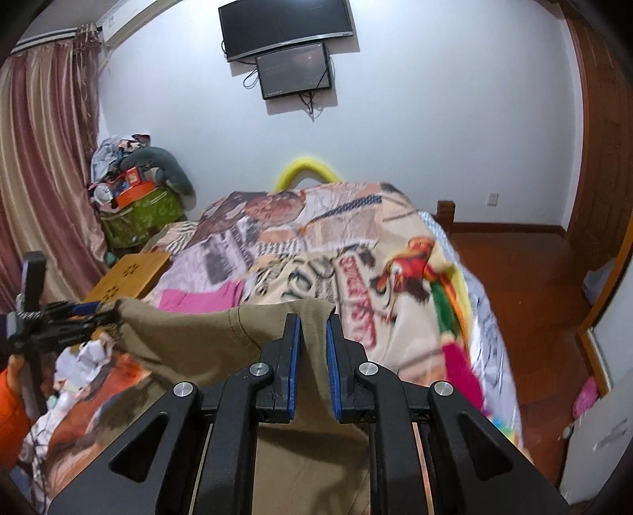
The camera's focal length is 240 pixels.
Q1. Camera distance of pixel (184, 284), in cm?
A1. about 61.8 cm

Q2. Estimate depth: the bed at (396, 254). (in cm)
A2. about 46.6 cm

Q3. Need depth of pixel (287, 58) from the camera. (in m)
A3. about 0.980 m

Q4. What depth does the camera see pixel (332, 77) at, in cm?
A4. about 107.5 cm

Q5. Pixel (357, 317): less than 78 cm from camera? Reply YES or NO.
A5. YES

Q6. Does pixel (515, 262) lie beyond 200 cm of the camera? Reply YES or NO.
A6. NO

